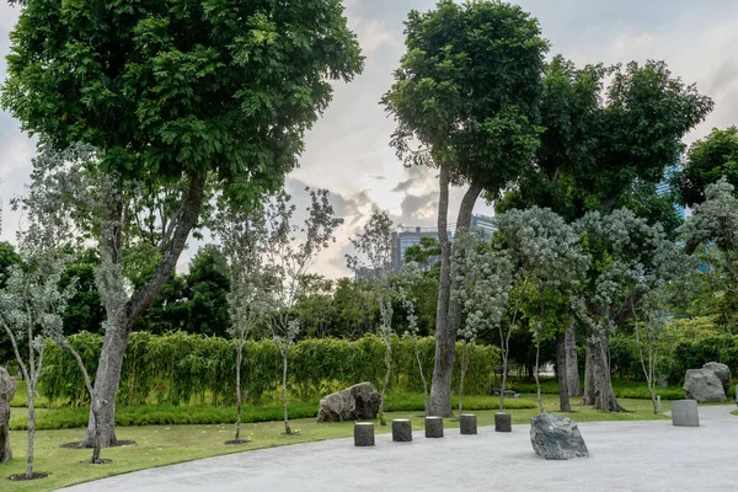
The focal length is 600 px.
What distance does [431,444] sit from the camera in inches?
478

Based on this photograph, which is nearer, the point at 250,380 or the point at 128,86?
the point at 128,86

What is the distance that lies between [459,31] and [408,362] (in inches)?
477

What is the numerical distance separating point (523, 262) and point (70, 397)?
14.7 metres

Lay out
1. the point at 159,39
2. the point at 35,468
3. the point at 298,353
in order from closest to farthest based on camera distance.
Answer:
the point at 35,468, the point at 159,39, the point at 298,353

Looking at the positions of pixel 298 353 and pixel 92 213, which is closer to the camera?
pixel 92 213

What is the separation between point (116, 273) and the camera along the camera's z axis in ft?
37.7

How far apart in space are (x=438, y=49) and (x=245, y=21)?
26.1 feet

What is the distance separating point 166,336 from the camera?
747 inches

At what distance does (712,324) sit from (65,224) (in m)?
33.1

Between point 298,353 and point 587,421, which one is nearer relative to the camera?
point 587,421

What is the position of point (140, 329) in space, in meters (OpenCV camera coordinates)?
(-10.68, 3.89, 28.06)

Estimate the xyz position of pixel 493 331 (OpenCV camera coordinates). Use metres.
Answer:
(6.41, 4.39, 30.77)

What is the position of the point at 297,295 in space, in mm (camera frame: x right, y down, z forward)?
(-1845, 1277, 15375)

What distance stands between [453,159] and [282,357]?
8.67 metres

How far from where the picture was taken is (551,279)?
18.8 metres

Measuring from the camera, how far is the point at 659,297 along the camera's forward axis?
19688 mm

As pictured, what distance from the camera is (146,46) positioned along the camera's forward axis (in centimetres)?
1315

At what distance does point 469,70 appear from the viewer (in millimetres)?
19250

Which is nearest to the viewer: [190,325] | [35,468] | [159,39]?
[35,468]

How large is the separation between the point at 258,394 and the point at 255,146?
30.7ft

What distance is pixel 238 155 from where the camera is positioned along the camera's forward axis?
13422 mm

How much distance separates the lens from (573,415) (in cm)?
1889
